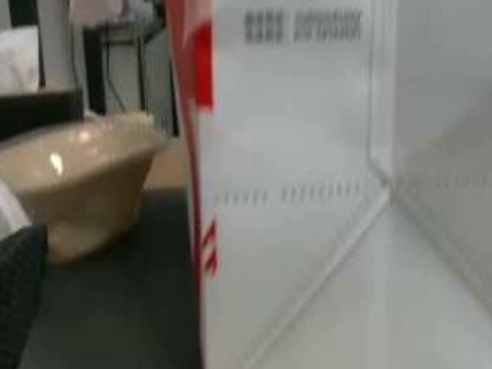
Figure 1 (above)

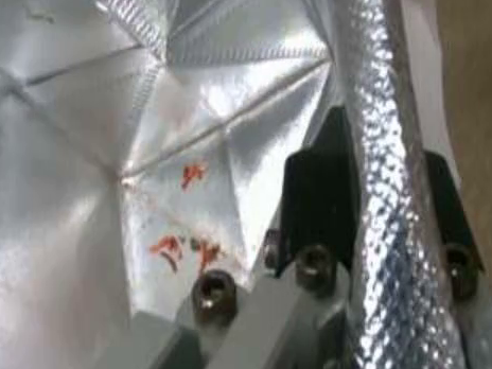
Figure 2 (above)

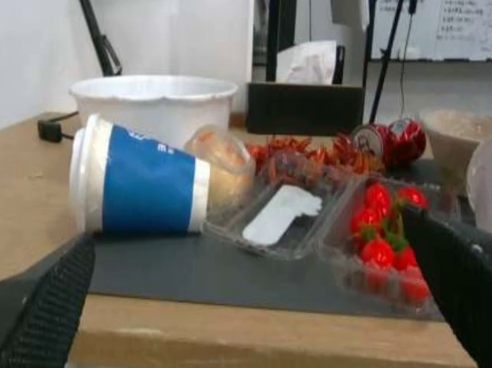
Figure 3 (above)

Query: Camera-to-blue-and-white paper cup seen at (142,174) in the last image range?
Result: 0.313 metres
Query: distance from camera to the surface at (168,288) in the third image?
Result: 0.268 metres
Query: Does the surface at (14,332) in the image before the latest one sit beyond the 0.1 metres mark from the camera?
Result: Yes
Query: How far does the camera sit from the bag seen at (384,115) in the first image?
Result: 0.244 metres
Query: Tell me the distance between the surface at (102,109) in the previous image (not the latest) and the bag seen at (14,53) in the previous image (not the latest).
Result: 0.051 metres
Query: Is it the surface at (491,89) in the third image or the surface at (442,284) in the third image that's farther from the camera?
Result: The surface at (491,89) in the third image
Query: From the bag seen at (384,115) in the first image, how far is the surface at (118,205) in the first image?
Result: 0.276 metres
